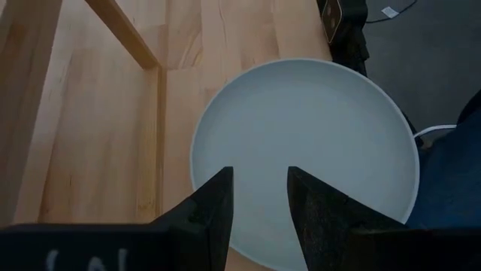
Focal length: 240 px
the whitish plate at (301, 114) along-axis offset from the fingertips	15.2 cm
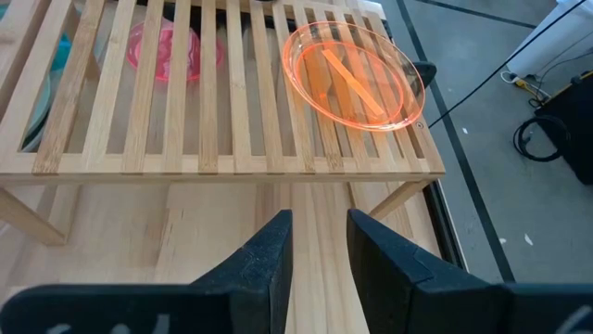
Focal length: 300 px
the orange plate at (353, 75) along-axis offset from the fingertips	24.2 cm
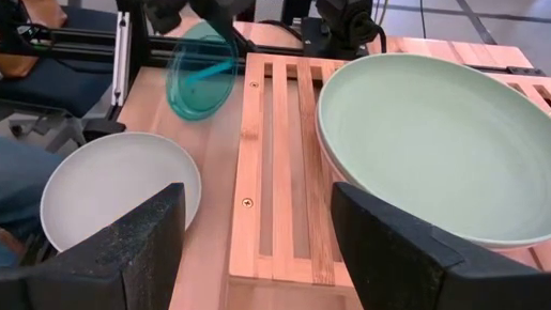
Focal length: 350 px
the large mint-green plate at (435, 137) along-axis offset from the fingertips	17.1 cm
